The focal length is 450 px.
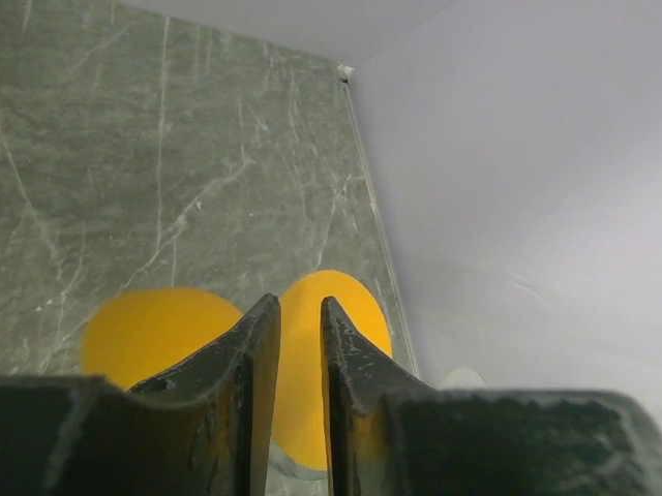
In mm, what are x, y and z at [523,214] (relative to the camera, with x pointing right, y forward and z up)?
(289, 676, 50)

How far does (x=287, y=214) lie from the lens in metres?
0.641

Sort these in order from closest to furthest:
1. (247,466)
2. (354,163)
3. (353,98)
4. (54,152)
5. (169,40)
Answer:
(247,466) → (54,152) → (169,40) → (354,163) → (353,98)

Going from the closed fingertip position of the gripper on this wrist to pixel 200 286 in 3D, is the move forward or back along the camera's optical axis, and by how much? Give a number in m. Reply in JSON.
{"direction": "forward", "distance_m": 0.371}

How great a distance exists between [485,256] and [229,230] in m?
0.412

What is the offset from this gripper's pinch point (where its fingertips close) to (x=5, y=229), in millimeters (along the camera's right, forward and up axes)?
(-285, 244, 35)

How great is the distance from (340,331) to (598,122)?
2.074 ft

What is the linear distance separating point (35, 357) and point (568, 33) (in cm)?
73.8

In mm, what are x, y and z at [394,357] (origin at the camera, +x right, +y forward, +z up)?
(106, 749, -182)

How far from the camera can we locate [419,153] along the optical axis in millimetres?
782

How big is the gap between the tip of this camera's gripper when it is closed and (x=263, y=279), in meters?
0.445

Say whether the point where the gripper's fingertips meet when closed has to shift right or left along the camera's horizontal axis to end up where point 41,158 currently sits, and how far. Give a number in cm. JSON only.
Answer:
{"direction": "left", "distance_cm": 27.4}

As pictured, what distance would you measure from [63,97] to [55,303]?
0.214 meters

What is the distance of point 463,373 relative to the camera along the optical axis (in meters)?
0.776

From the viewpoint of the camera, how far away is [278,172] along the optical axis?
648 mm

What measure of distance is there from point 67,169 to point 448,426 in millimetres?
502

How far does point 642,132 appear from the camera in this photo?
1.869ft

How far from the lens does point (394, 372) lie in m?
0.086

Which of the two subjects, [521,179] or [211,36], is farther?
[521,179]

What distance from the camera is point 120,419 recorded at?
0.128ft

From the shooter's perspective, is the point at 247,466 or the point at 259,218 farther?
the point at 259,218

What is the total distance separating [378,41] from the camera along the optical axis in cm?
77.3

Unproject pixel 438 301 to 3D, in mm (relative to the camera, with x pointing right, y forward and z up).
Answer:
(188, 791, -94)

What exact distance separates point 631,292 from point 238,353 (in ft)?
2.150

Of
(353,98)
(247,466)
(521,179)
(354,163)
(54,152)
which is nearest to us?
(247,466)

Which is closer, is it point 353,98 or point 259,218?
point 259,218

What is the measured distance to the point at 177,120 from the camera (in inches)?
21.46
